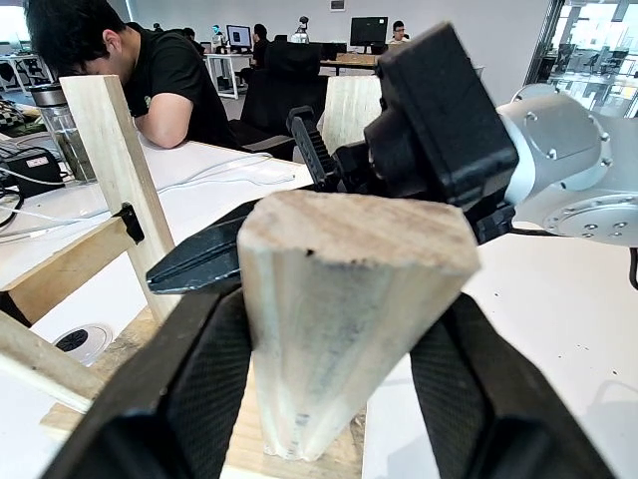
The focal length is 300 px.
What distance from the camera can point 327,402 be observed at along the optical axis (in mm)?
103

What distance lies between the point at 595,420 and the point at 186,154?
3.040 feet

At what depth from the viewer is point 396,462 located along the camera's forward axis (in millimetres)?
219

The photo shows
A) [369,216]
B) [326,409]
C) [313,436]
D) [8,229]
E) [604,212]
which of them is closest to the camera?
[369,216]

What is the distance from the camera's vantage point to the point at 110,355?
0.912 feet

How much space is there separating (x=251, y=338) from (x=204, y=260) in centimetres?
4.5

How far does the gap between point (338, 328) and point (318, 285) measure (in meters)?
0.015

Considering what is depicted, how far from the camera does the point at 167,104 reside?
814mm

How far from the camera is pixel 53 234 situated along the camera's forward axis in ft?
1.558

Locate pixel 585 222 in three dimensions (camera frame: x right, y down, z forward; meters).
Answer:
(0.149, -0.023, 0.173)

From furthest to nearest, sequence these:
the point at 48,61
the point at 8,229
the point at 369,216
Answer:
1. the point at 48,61
2. the point at 8,229
3. the point at 369,216

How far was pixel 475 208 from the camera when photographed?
151mm

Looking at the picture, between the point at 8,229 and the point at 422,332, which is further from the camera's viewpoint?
the point at 8,229

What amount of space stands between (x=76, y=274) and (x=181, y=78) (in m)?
0.858

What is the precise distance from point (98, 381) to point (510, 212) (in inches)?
9.62

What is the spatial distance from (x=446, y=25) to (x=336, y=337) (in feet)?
0.321

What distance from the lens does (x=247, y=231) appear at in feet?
0.199

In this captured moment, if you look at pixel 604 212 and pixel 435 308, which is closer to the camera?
pixel 435 308

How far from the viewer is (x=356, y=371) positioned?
8.6 cm

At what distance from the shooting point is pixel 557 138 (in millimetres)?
143

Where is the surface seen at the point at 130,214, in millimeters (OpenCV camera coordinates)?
(-151, -37, 235)

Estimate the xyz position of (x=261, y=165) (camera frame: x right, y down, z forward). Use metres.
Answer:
(-0.158, -0.240, 0.749)

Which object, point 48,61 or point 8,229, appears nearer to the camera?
point 8,229
